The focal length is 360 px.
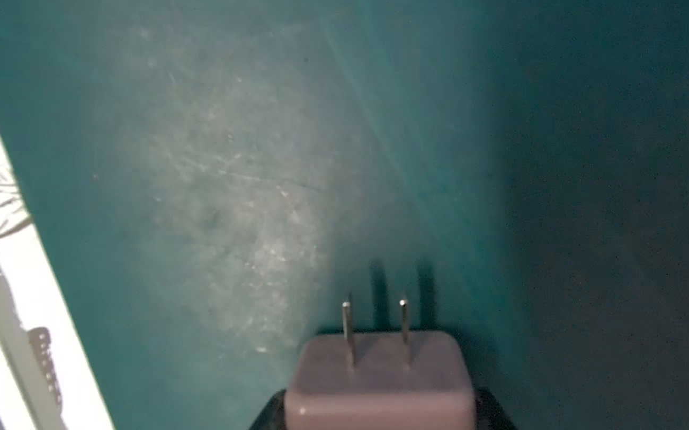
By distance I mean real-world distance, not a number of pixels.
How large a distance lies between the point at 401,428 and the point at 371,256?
3.9cm

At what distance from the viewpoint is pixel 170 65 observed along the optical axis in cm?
9.4

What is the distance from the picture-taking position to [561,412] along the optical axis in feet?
0.32

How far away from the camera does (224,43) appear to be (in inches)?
3.62

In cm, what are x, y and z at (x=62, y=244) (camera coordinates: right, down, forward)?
(-7.9, 0.8, 10.5)

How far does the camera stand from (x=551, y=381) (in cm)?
9.5

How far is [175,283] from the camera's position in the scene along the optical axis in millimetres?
103

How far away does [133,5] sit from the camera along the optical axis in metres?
0.09

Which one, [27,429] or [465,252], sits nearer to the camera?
[465,252]

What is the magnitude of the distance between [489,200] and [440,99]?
0.088 ft

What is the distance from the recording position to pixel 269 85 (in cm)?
9.2

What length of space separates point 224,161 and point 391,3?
0.06 metres

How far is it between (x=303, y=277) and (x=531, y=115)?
7.1 cm

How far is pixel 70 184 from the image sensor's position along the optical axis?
0.334 feet

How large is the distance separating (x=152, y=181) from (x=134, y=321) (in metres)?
0.04

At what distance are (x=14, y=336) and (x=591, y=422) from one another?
169mm

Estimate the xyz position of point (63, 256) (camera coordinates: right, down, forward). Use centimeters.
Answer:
(-7.9, 1.1, 10.5)

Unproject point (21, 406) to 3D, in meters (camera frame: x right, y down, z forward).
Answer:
(-0.097, 0.054, 0.112)

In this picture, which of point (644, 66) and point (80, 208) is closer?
point (644, 66)

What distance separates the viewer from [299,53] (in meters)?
0.09
